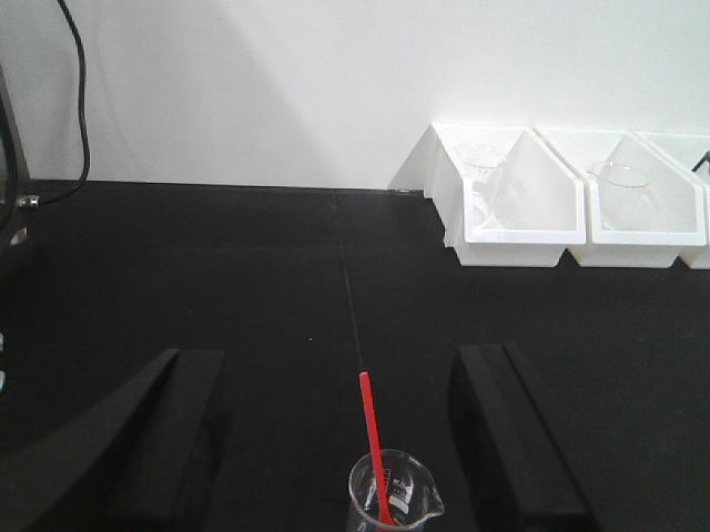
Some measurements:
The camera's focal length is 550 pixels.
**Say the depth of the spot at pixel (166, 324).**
Close to 58.1 cm.

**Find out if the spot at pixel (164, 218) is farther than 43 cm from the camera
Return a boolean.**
true

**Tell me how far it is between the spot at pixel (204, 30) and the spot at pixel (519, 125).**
Estimated: 47.6 cm.

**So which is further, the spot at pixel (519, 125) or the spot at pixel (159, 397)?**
I'd go with the spot at pixel (519, 125).

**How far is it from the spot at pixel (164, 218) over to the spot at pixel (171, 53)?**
I'd say 22.0 cm.

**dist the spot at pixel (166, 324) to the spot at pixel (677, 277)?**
About 64.8 cm, straight-line.

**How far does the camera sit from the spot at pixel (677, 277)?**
Around 73.2 cm.

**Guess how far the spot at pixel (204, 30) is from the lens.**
Close to 71.9 cm.

